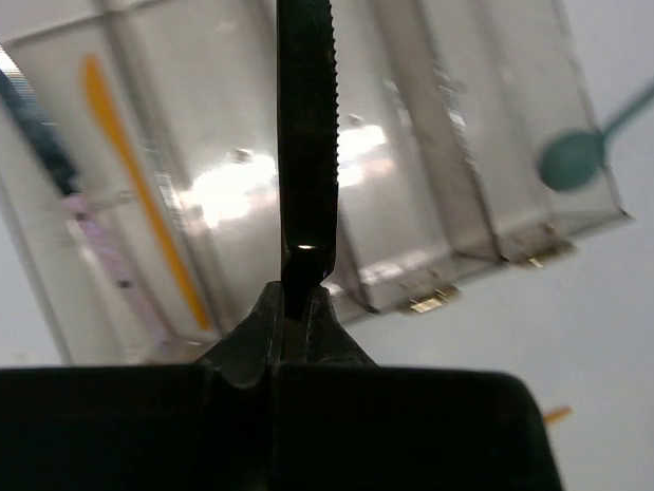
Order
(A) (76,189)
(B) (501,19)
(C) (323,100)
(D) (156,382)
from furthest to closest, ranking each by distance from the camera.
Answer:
(B) (501,19) → (A) (76,189) → (C) (323,100) → (D) (156,382)

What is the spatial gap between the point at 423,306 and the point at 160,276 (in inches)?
6.61

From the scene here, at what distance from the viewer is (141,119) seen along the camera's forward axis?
0.262 metres

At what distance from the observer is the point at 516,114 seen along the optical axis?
29.6 cm

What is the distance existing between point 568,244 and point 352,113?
16.1cm

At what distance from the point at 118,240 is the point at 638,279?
373mm

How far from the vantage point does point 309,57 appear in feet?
0.337

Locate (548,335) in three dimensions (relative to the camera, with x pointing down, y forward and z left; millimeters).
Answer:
(66, 306, -163)

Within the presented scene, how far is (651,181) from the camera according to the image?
12.29 inches

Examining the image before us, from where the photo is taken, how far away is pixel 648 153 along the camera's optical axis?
311 millimetres

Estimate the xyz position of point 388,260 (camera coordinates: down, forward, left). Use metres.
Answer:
(0.010, 0.288, -0.042)

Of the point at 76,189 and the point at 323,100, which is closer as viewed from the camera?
the point at 323,100

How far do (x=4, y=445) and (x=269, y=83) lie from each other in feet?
0.891

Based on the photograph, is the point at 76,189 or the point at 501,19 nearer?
the point at 76,189

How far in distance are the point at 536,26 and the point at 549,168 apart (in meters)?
0.100

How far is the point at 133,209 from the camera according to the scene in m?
0.264

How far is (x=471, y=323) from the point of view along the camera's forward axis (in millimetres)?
298

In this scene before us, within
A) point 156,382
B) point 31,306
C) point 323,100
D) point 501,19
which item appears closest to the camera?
point 156,382

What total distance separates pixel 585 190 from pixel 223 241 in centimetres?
26.2

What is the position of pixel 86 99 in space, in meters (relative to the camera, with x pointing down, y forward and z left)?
(-0.092, 0.257, 0.153)

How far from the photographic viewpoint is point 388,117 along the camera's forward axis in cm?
28.4

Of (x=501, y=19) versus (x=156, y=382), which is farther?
(x=501, y=19)

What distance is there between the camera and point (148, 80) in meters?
0.262
